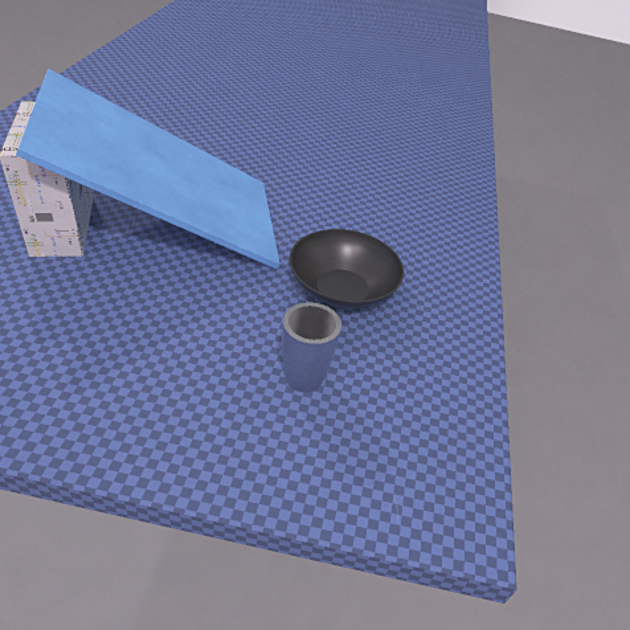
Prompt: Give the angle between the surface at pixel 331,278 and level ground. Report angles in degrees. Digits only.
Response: 1

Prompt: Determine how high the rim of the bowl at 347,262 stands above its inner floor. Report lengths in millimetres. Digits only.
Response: 32

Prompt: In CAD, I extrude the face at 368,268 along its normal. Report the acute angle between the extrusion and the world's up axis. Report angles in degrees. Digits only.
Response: 37

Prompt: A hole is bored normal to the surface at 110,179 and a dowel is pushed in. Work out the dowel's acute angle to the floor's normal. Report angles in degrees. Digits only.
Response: 30

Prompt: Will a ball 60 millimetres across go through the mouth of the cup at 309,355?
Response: no

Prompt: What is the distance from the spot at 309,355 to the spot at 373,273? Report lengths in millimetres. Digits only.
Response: 189

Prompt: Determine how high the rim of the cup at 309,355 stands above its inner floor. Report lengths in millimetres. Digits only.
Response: 61

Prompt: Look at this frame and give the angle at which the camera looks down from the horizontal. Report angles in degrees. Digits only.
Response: 43

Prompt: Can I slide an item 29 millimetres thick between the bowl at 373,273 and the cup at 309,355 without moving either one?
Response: yes

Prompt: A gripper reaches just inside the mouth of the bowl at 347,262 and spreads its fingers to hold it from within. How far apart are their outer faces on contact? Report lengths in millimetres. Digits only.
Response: 114

